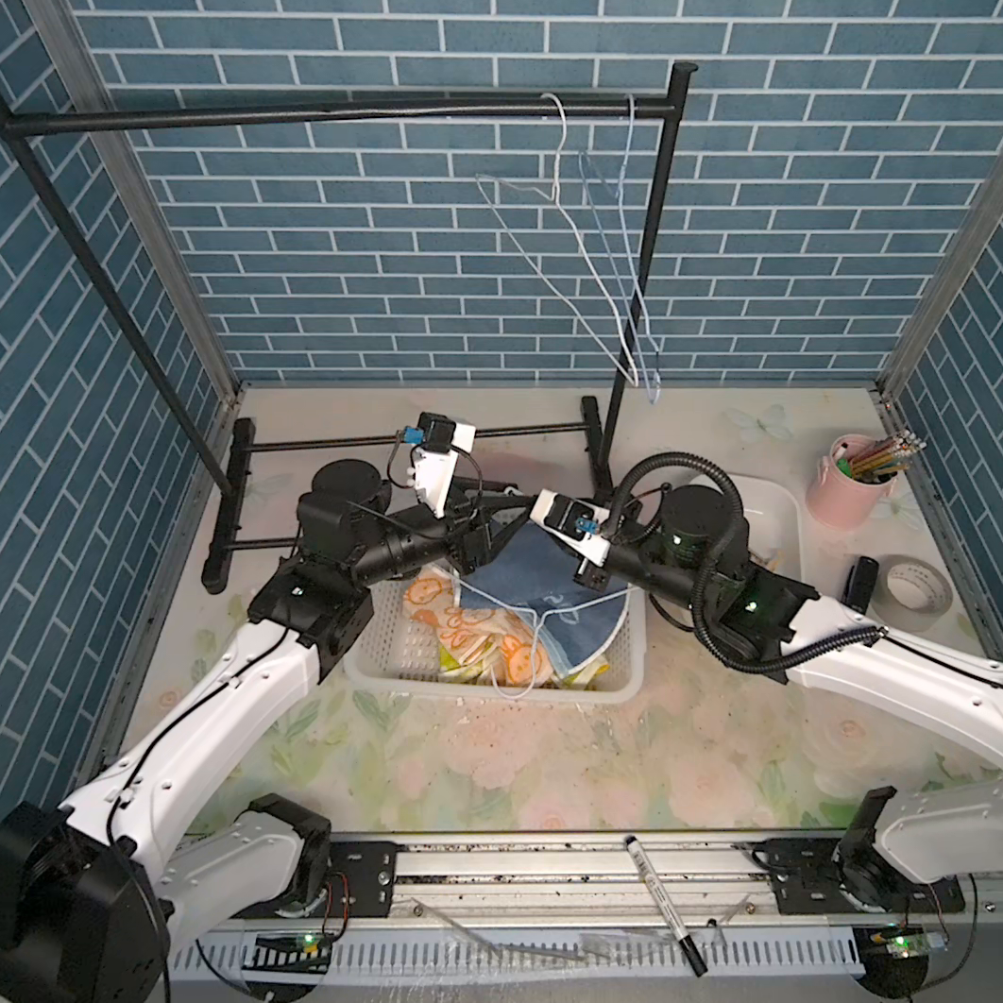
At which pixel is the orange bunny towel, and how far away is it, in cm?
(510, 646), 82.5 cm
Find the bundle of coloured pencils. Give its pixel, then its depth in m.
(891, 454), 0.933 m
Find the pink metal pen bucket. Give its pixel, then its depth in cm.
(844, 502), 101.8 cm
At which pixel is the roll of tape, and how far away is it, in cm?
(909, 595), 98.6 cm
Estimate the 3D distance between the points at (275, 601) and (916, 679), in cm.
49.2
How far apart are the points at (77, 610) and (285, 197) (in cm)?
61.2
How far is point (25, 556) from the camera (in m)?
0.769
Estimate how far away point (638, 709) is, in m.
0.877
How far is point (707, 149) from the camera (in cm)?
94.7
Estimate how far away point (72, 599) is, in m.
0.845
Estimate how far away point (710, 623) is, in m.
0.580
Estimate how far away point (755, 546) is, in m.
1.025
